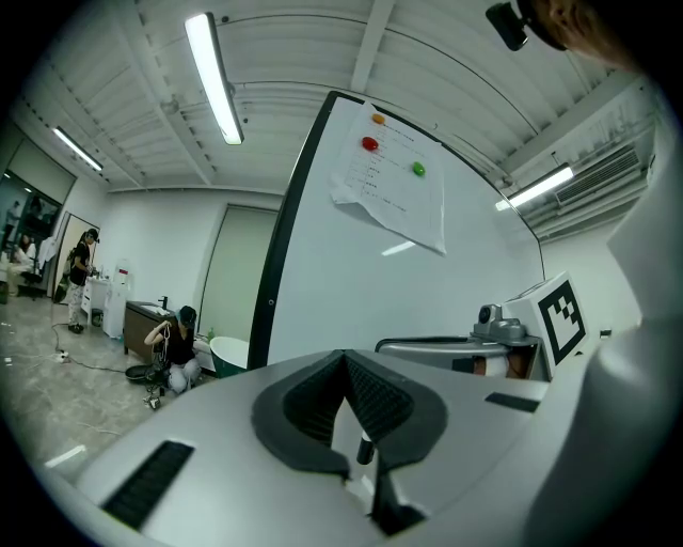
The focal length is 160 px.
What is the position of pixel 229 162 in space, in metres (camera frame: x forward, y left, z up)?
(1.780, 1.621, 1.603)

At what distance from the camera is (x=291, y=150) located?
1627mm

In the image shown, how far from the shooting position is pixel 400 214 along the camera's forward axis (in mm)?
232

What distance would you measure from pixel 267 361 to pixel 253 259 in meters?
2.454

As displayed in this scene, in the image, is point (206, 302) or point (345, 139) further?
point (206, 302)

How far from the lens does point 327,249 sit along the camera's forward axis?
7.45 inches

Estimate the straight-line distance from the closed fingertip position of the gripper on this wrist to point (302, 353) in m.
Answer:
0.081

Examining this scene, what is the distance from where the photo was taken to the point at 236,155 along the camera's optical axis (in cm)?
166.2

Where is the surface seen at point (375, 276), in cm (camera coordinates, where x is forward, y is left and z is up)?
(20.2, -4.2, -0.3)

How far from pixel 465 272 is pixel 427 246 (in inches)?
4.21

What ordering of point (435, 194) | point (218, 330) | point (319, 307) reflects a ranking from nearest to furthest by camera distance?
point (319, 307) → point (435, 194) → point (218, 330)

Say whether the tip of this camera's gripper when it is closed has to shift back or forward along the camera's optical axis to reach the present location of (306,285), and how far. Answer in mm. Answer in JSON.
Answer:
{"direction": "forward", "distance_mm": 66}

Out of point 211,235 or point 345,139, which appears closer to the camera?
point 345,139

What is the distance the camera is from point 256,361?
0.480 feet

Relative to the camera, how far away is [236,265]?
2.168m

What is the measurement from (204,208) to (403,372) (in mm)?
3271

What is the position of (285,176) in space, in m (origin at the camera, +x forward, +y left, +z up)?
(2.108, 0.838, 1.435)

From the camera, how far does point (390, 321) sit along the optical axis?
199 mm

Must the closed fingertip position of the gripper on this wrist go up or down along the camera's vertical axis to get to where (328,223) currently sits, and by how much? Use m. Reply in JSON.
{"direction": "up", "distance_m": 0.115}

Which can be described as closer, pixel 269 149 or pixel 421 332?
pixel 421 332

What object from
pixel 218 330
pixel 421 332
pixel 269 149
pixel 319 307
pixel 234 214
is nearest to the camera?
pixel 319 307

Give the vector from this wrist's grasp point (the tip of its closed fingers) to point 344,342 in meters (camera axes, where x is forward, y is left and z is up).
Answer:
(0.068, 0.006, -0.026)

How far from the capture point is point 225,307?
2.038 metres

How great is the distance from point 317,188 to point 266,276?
0.131 m

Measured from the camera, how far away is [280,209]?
182 millimetres

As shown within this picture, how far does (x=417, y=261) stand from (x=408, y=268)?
0.076 feet

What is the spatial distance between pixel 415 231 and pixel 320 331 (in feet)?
0.660
